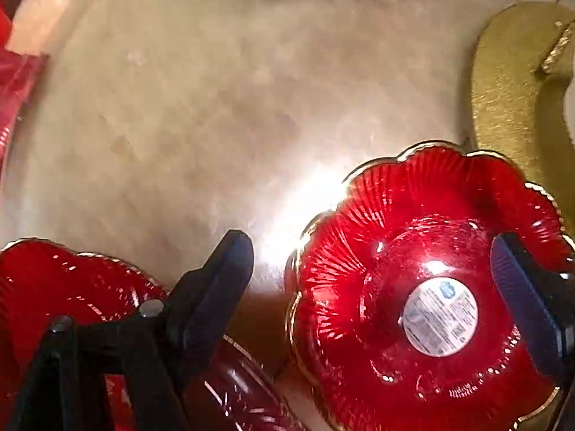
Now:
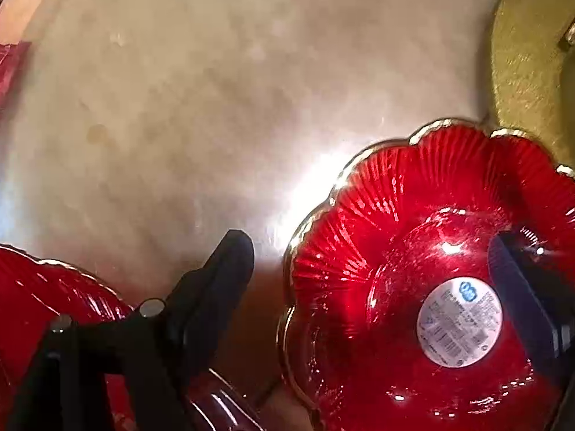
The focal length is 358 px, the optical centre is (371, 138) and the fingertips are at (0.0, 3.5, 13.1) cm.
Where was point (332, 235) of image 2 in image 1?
[332, 239]
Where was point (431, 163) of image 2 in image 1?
[416, 178]
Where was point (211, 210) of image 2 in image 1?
[222, 218]
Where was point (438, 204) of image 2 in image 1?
[422, 215]
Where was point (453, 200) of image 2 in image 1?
[435, 211]
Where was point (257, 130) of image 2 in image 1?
[263, 147]
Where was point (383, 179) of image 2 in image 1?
[375, 192]
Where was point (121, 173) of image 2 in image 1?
[138, 183]
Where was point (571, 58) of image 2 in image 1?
[546, 85]
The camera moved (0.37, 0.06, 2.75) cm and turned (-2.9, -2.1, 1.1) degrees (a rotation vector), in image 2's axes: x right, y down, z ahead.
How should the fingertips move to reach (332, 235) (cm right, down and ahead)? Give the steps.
Match in image 1: (332, 239)
Lens distortion: small
Corrected for the turn = (332, 239) rotated by (2.9, 2.1, -1.1) degrees = (347, 220)
Disparity in x = 347 - 332 = 15 px
Pixels from centre = 347 - 371 = -24 px
Depth = (focal length * move right - pixels from centre * move ahead) / disparity = (358 * 0.37 - (-24) * 2.75) / 15 = (132.46 - (-66)) / 15 = 198.46 / 15 = 13.2 cm
Right of the camera = (x - centre x) * depth / focal length = (332 - 371) * 13.2 / 358 = -1.4 cm
Down from the camera = (y - centre y) * depth / focal length = (235 - 138) * 13.2 / 358 = 3.6 cm
Offset = (right, down, depth) - fingertips = (-1.4, 3.6, 13.2) - (0.0, 3.5, 13.1) = (-1.4, 0.1, 0.1) cm
Between the fingers? yes
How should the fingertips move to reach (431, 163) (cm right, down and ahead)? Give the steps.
Match in image 1: (416, 178)
Lens distortion: small
Corrected for the turn = (416, 178) rotated by (2.9, 2.1, -1.1) degrees = (430, 159)
Disparity in y = 159 - 163 = -4 px, too small to triangulate
Depth ~ 14.5 cm
Right of the camera = (x - centre x) * depth / focal length = (431 - 371) * 14.5 / 358 = 2.4 cm
Down from the camera = (y - centre y) * depth / focal length = (163 - 138) * 14.5 / 358 = 1.0 cm
Offset = (right, down, depth) - fingertips = (2.4, 1.0, 14.5) - (0.0, 3.5, 13.1) = (2.4, -2.5, 1.4) cm
Between the fingers? no
